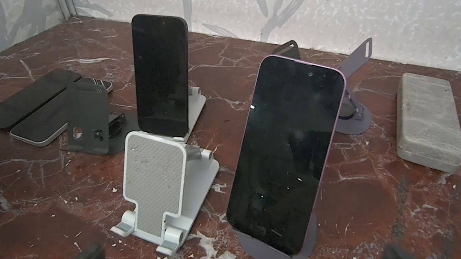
The approach-axis offset between the TCP and the black phone seen at (299,90) is 13.7 centimeters.
From the end effector fingertips to the white stand seen at (172,169) it is 16.6 centimeters.
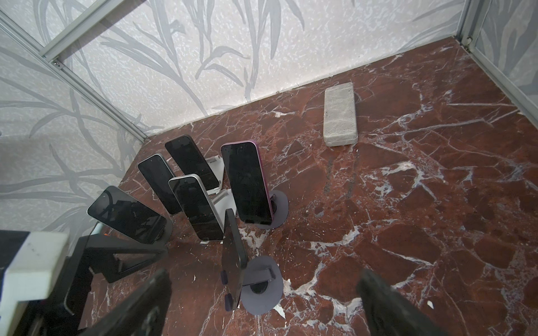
The approach-axis offset between the TCP and the purple-edged phone seen at (241,158) is 22.4 centimeters.
From the end effector fingertips to the grey block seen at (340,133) it is 35.9 centimeters.
